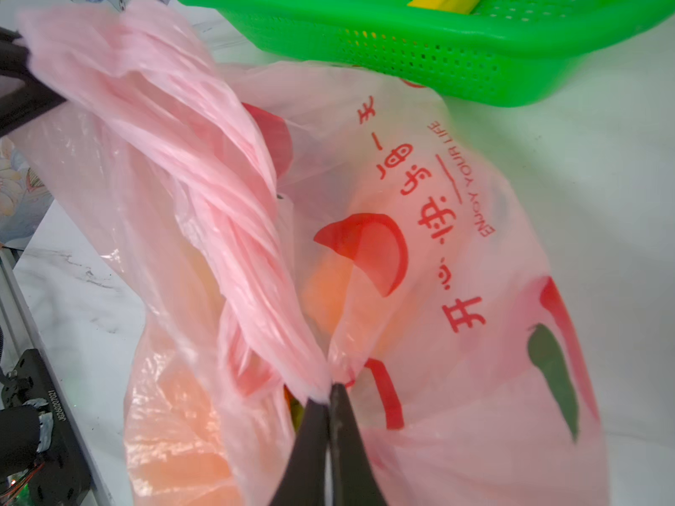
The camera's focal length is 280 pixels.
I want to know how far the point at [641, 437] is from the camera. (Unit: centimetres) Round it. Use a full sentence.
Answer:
Looking through the camera, the point at [641, 437] is about 16 cm away.
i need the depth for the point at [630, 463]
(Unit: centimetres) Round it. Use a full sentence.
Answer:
The range from the camera to the point at [630, 463] is 16 cm.
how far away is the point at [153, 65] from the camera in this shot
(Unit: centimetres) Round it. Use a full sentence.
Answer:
From the viewpoint of this photo, the point at [153, 65] is 8 cm away.
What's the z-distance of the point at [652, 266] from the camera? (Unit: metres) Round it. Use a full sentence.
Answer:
Relative to the camera, the point at [652, 266] sits at a depth of 0.17 m.
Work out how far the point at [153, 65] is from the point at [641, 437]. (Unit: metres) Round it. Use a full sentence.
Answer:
A string stretched from the point at [153, 65] to the point at [641, 437] would measure 0.27 m.
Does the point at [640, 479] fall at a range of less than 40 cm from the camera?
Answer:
yep
